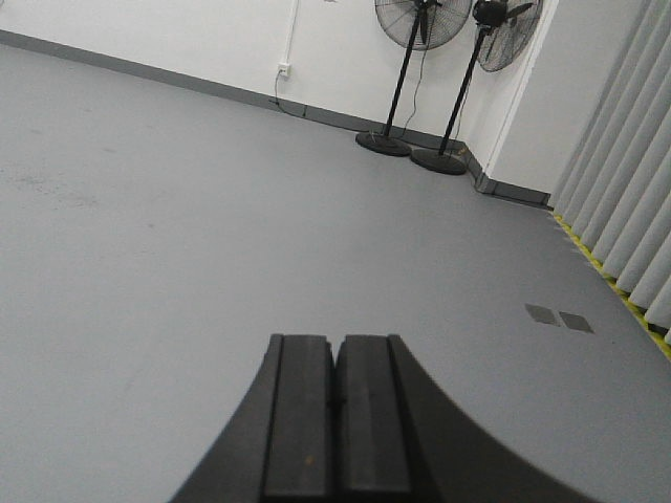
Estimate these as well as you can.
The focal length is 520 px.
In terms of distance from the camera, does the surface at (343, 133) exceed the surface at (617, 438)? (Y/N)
Y
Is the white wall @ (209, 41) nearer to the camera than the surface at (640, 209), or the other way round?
surface at (640, 209)
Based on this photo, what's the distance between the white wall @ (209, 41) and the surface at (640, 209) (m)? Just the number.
2.80
